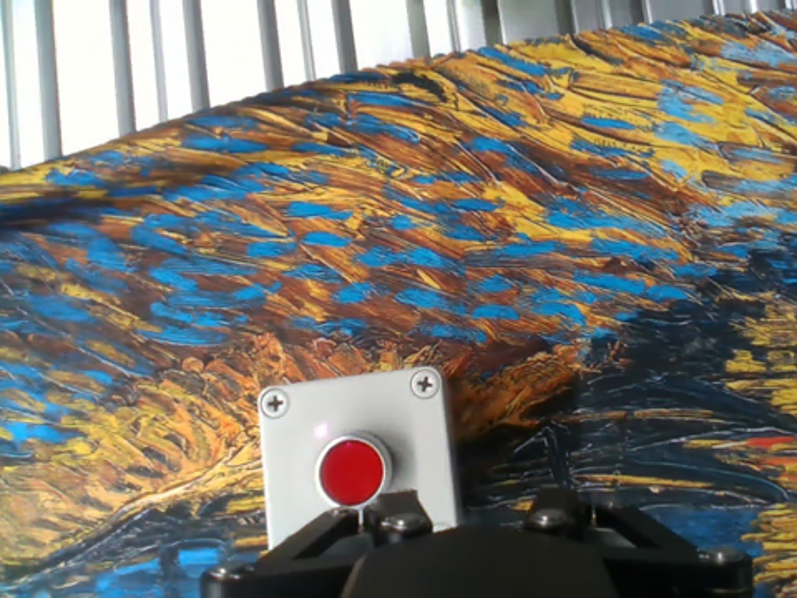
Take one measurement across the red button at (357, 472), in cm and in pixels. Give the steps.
Real size ≈ 2.6 cm
Endpoints: (317, 472), (386, 472)
Size in pixels = 386 - 317 = 69 px
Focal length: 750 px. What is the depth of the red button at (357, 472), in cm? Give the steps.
Depth = focal length * real size / size in pixels = 750 * 2.6 / 69 = 28.3 cm
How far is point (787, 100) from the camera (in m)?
0.401
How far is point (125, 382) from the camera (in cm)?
37.9
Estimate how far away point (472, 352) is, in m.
0.383
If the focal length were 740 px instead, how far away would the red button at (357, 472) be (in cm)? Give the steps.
Depth = focal length * real size / size in pixels = 740 * 2.6 / 69 = 27.9 cm
